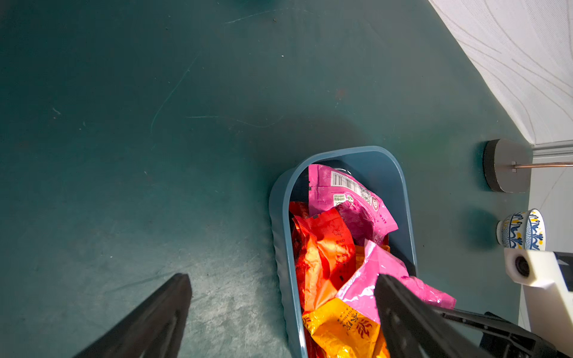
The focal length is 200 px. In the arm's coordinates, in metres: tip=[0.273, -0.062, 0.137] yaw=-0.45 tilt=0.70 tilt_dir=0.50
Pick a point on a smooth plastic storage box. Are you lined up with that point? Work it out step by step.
Smooth plastic storage box: at (373, 166)
Going straight down, the gripper lands at: (230, 235)
Offset right in the image ≈ 0.160 m
Offset up in the image ≈ 0.072 m
Image right, in the arm's axes = (cos(yaw), sin(yaw)) = (cos(-0.45), sin(-0.45)) = (0.900, -0.435)
Image up, in the arm's axes = (-sin(yaw), cos(yaw)) = (0.435, 0.900)
Move = offset right * image right + offset up * image up = 0.160 * (0.900, -0.435) + 0.072 * (0.435, 0.900) = (0.175, -0.005) m
Target = tip + move = (0.273, -0.062) + (0.175, -0.005) = (0.448, -0.067) m
Distance to move = sqrt(0.175^2 + (-0.005)^2) = 0.175 m
Lined up (within 0.02 m)? 0.175 >= 0.02, so no
